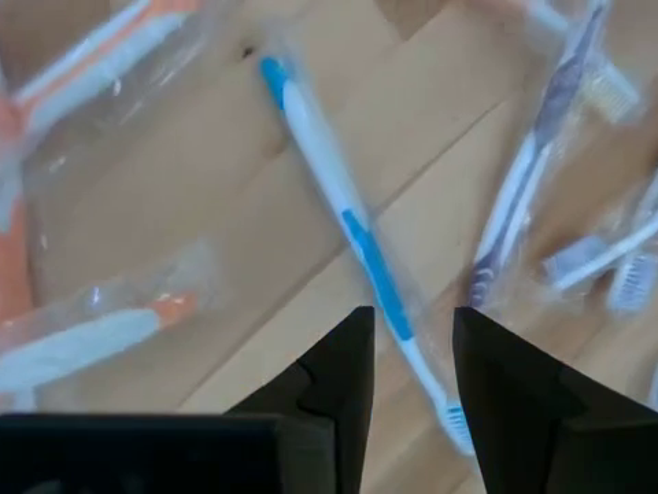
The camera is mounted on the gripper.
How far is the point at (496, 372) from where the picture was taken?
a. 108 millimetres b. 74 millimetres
b
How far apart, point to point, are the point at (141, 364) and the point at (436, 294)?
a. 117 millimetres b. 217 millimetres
a
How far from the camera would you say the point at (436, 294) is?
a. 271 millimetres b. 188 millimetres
b
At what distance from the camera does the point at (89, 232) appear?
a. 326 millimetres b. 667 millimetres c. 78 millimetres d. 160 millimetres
d
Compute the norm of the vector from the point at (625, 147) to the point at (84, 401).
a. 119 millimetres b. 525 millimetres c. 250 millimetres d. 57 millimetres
c
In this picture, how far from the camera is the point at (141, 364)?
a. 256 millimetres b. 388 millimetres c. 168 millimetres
c
